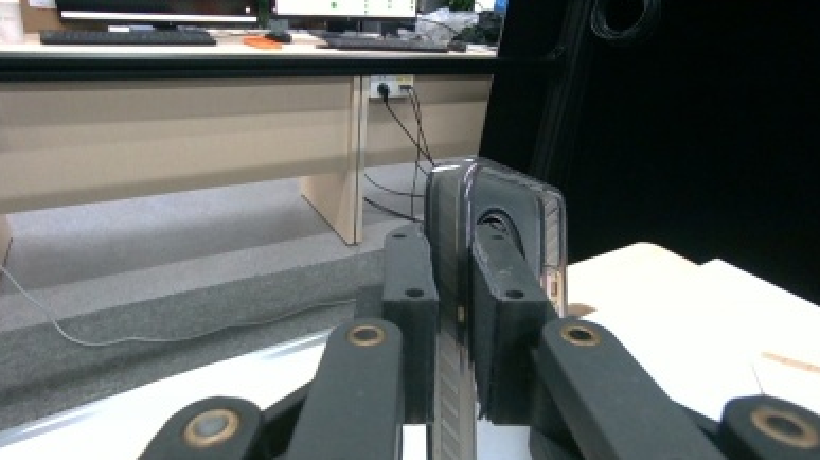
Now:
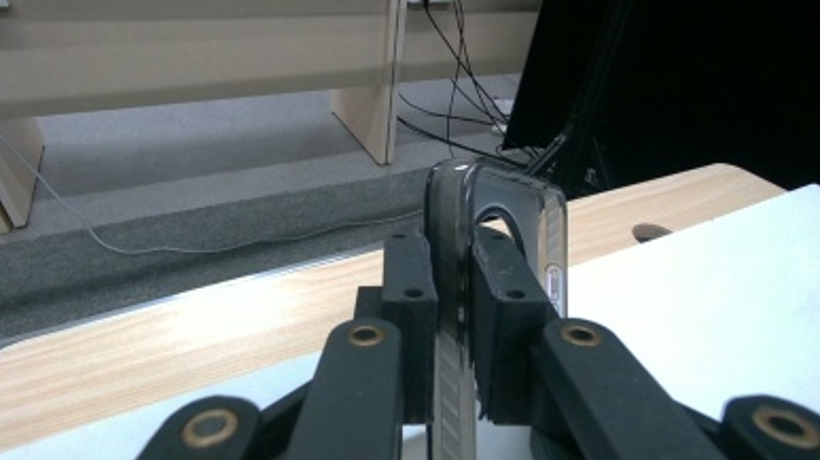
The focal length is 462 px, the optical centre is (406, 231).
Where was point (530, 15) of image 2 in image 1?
[481, 104]
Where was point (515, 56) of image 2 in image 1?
[470, 140]
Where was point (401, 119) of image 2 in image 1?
[368, 200]
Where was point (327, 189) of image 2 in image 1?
[297, 271]
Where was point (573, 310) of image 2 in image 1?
hidden
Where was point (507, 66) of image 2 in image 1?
[462, 149]
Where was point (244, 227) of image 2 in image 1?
[214, 313]
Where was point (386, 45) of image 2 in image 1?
[351, 135]
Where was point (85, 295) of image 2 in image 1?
[46, 393]
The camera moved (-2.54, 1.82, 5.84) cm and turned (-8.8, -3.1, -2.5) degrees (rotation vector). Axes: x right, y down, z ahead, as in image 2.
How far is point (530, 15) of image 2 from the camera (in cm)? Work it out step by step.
Match in image 1: (481, 104)
Lens distortion: small
With the camera's turn undone = (481, 104) rotated by (8.8, 3.1, 2.5) degrees = (519, 26)
Disparity in x = 519 - 530 = -11 px
Pixels from centre = 519 - 406 = 113 px
Depth = (focal length * move right - pixels from centre * move ahead) / disparity = (462 * (-2.54) - 113 * 5.84) / (-11) = (-1173.48 - 659.92) / (-11) = -1833.4 / (-11) = 166.7 cm
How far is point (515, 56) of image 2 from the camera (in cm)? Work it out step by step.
Match in image 1: (470, 140)
Lens distortion: small
With the camera's turn undone = (470, 140) rotated by (8.8, 3.1, 2.5) degrees = (505, 66)
Disparity in x = 505 - 515 = -10 px
Pixels from centre = 505 - 406 = 99 px
Depth = (focal length * move right - pixels from centre * move ahead) / disparity = (462 * (-2.54) - 99 * 5.84) / (-10) = (-1173.48 - 578.16) / (-10) = -1751.64 / (-10) = 175.2 cm
